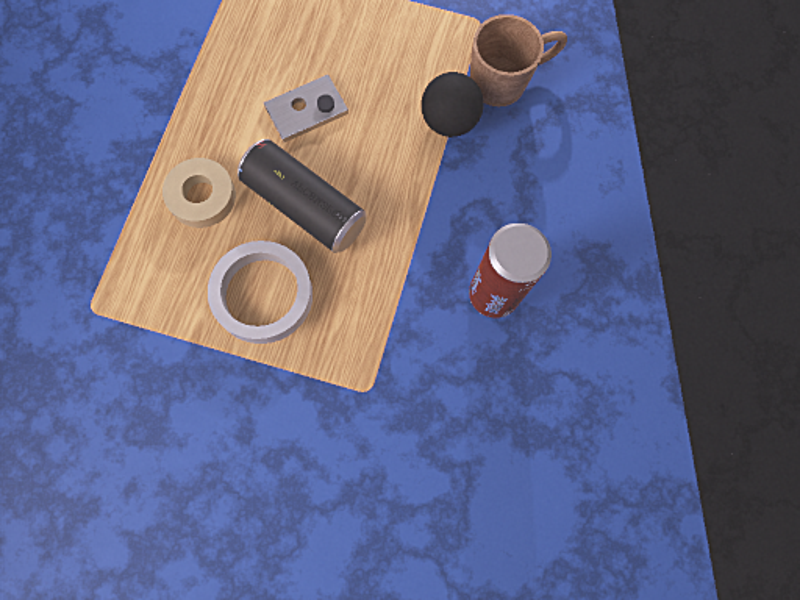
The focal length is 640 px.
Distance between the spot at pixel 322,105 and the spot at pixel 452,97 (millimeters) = 146
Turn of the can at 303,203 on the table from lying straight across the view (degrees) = 38
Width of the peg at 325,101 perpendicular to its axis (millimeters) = 19
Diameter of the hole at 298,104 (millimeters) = 16
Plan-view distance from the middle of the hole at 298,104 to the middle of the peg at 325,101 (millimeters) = 30
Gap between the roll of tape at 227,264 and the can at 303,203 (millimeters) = 25
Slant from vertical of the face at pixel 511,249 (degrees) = 90
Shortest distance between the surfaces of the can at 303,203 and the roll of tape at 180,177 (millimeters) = 10
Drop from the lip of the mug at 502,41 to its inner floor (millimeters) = 61
